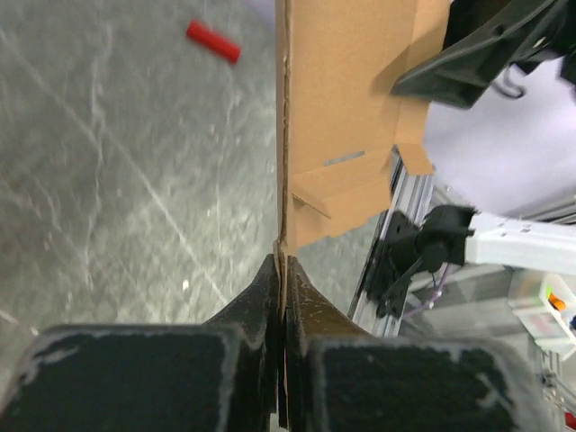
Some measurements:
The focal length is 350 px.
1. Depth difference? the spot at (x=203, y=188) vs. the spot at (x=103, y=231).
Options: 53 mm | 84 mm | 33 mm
84 mm
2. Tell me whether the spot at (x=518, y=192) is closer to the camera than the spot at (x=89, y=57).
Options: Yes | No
No
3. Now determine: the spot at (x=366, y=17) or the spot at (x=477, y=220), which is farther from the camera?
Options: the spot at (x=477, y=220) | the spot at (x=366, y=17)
the spot at (x=477, y=220)
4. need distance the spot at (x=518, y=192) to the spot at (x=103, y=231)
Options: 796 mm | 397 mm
796 mm
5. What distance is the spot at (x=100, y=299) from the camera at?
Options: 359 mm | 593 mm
359 mm
